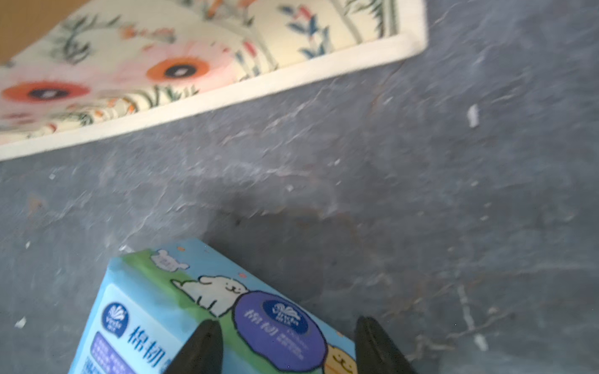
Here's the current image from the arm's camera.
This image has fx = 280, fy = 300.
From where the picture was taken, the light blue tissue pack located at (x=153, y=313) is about 0.104 meters away.
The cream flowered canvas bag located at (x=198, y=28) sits 0.115 meters from the camera.
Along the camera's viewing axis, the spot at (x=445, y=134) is 0.130 meters out.
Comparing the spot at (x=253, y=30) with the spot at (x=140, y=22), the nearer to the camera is the spot at (x=140, y=22).
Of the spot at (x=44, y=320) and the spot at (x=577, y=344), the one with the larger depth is the spot at (x=44, y=320).
